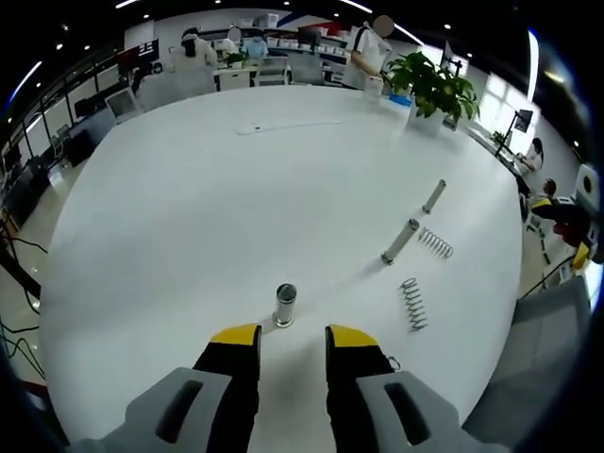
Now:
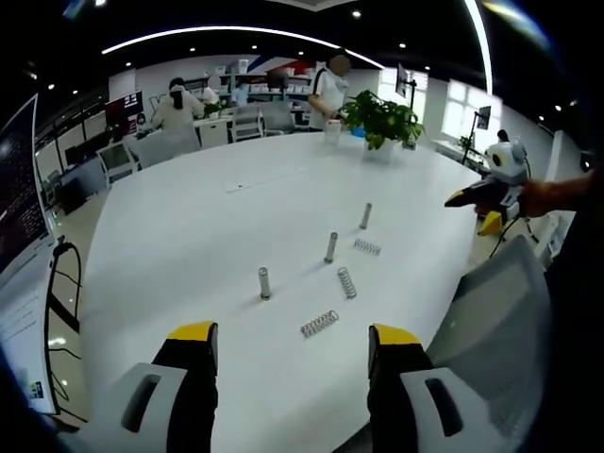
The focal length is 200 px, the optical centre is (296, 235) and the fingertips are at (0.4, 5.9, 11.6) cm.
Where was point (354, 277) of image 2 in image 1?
[423, 295]
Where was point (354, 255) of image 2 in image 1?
[418, 254]
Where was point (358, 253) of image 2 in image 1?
[422, 251]
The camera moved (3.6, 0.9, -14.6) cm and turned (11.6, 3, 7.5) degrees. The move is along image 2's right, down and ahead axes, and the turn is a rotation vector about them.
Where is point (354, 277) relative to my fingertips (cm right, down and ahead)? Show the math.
Same point in image 1: (423, 295)
Lens distortion: too large to triangulate
Estimated depth: about 31.3 cm
Right of the camera: about 9.5 cm
Down from the camera: about 7.0 cm
From the fingertips = (right, down, depth) - fingertips = (9.5, 7.0, 31.3) - (0.4, 5.9, 11.6) = (9.1, 1.1, 19.7) cm
Between the fingers? no
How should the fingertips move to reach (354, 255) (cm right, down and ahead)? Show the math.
Same point in image 1: (418, 254)
Lens distortion: too large to triangulate
Estimated depth: about 35.4 cm
Right of the camera: about 10.6 cm
Down from the camera: about 3.7 cm
From the fingertips = (right, down, depth) - fingertips = (10.6, 3.7, 35.4) - (0.4, 5.9, 11.6) = (10.2, -2.2, 23.8) cm
Between the fingers? no
